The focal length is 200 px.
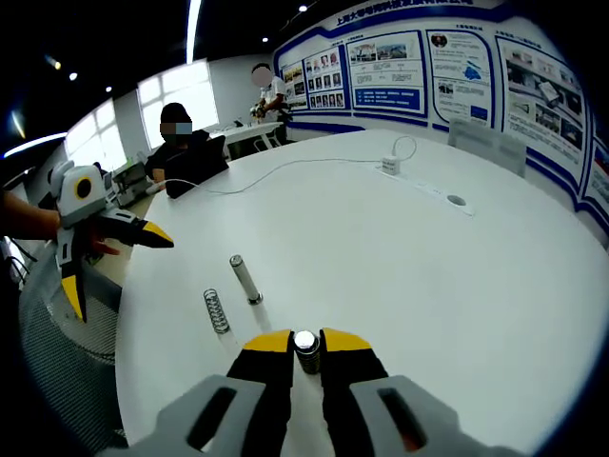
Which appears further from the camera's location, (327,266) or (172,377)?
(327,266)

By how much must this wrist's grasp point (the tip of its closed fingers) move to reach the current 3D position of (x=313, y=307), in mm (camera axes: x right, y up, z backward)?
(1, -6, -57)

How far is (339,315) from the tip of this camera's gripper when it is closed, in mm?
53

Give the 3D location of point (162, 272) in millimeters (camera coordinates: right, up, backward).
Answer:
(-221, -55, -242)

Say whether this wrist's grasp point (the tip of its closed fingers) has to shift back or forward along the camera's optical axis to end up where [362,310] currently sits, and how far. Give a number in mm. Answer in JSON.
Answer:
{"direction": "forward", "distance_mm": 46}

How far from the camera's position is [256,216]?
0.330m

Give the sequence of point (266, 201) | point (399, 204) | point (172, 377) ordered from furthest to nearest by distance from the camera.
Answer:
point (266, 201)
point (399, 204)
point (172, 377)

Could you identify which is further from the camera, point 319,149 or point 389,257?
point 319,149

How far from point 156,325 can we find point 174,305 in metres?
0.037

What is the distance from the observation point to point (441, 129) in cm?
150.8

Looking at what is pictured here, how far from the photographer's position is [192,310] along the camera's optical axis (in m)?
0.187

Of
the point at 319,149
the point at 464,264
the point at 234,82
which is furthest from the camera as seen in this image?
the point at 234,82

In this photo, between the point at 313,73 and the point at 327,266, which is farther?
the point at 313,73

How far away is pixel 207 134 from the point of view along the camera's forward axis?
3.401ft

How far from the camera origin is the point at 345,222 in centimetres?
28.7

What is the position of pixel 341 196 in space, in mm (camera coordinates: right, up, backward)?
(59, 71, -352)

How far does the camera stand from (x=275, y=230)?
29.0cm

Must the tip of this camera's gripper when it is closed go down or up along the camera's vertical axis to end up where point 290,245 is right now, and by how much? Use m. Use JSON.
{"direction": "up", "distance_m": 0.050}

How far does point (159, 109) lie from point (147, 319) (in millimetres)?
4747

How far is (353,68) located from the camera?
6.379ft

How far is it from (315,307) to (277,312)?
3.7cm

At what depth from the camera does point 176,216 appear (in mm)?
388

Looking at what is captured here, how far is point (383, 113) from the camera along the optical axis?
80.41 inches

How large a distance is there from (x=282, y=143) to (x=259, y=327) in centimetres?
262.8

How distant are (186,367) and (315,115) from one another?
12.658 ft

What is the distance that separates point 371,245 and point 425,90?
2201mm

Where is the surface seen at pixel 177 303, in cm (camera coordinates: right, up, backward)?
(-15.8, -8.1, -19.6)
